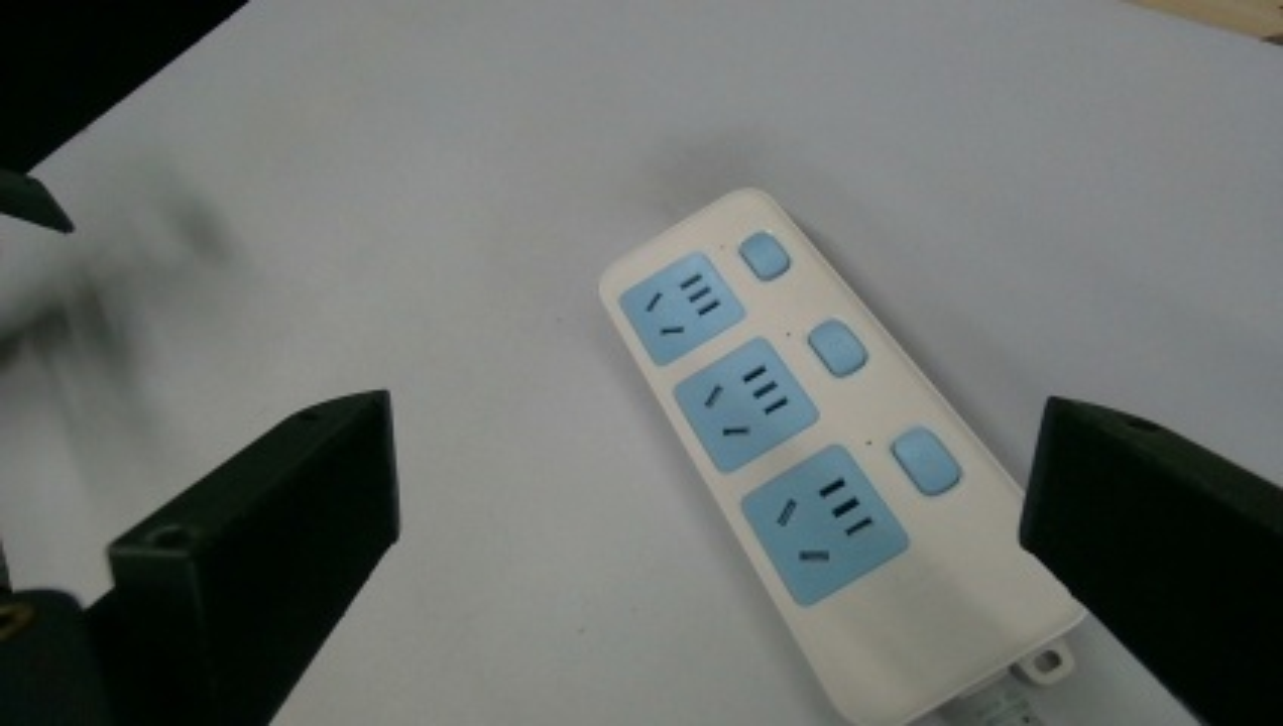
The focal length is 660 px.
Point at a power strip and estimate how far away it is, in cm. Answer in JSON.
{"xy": [866, 494], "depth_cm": 17.7}
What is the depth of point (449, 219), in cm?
31.4
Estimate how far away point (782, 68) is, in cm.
29.1
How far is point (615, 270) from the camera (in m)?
0.235
